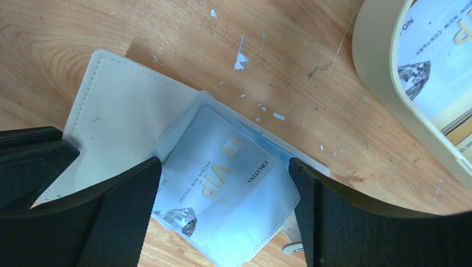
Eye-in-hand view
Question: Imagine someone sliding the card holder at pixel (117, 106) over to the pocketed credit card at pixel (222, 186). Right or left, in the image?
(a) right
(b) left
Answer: a

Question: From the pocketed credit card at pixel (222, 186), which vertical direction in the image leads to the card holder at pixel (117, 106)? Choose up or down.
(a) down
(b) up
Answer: b

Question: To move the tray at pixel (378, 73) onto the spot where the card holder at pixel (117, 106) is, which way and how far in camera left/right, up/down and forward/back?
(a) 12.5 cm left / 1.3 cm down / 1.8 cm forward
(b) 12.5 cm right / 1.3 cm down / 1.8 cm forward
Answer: a

